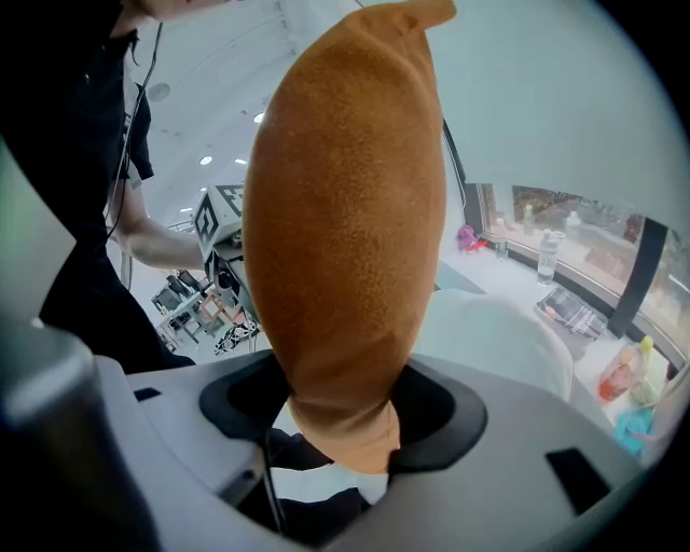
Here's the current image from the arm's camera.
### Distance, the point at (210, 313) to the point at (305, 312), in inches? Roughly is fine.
107 inches.

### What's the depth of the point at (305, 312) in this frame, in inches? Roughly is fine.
3 inches.

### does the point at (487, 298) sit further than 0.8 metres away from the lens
No.

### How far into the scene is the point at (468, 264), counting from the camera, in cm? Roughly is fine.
78 centimetres.

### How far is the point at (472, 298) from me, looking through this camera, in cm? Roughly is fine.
54 centimetres.

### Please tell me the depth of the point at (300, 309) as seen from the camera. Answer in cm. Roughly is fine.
7 centimetres.

